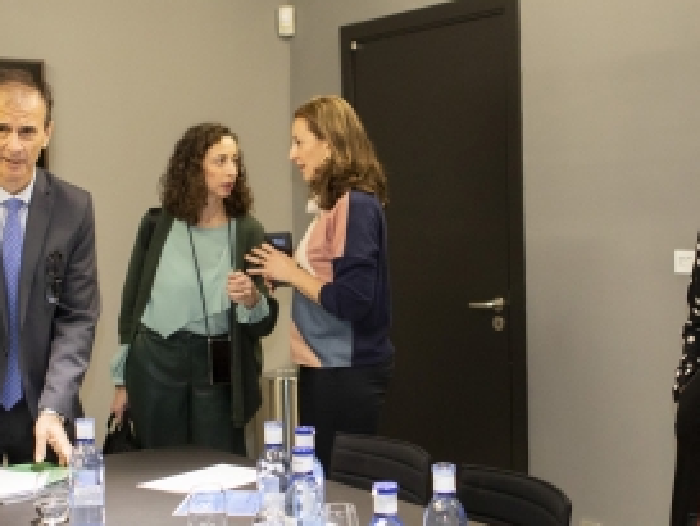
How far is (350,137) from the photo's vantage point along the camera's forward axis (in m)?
3.63

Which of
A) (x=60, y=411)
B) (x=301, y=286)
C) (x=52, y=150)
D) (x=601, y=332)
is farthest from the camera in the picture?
(x=52, y=150)

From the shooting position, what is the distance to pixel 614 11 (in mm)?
4235

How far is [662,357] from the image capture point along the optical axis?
412cm

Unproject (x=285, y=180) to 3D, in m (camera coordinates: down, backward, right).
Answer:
(-0.42, -5.97, -0.33)

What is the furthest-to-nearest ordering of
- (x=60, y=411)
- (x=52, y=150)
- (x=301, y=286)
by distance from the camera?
(x=52, y=150) → (x=301, y=286) → (x=60, y=411)

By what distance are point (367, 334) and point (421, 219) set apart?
163 cm

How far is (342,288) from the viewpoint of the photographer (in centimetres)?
348

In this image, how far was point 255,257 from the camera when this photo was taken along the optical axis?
3.63 m

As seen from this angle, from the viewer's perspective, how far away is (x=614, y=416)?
4.33 metres

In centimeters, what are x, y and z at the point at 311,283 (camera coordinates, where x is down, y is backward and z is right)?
(6, -353, -12)

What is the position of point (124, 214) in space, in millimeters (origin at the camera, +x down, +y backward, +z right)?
(-226, -5425, -1046)

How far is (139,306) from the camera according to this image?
3715mm

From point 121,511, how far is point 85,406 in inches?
112

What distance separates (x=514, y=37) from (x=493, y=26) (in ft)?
0.46

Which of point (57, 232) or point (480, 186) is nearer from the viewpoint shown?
point (57, 232)

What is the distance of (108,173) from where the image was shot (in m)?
5.37

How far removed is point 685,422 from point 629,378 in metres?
1.02

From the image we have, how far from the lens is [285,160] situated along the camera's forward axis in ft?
19.6

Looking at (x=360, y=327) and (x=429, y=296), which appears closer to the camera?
(x=360, y=327)

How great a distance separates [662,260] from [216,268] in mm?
1554

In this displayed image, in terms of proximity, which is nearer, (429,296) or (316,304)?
(316,304)

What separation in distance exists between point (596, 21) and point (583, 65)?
0.17 m
